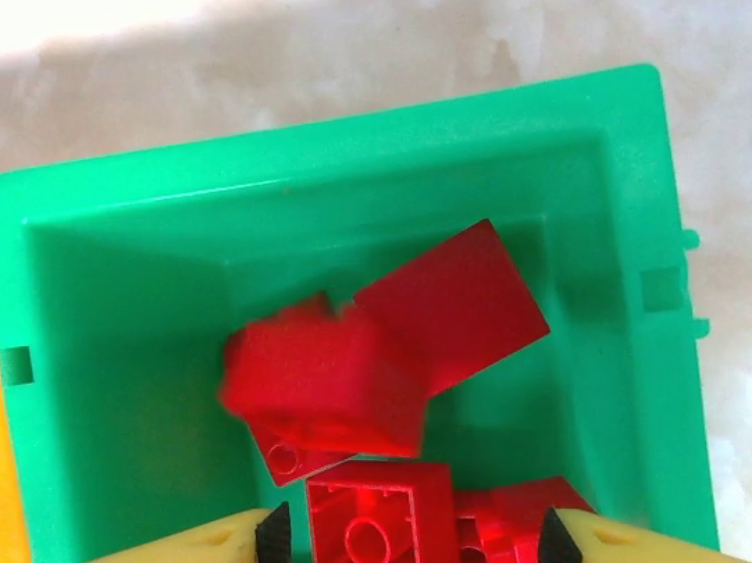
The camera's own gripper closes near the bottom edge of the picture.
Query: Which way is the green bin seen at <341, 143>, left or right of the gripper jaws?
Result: Left.
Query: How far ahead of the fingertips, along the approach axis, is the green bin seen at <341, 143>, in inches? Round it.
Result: 1 in.
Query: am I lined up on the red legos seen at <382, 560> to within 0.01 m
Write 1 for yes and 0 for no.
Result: 0
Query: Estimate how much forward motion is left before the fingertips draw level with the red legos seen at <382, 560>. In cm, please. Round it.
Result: 2 cm.
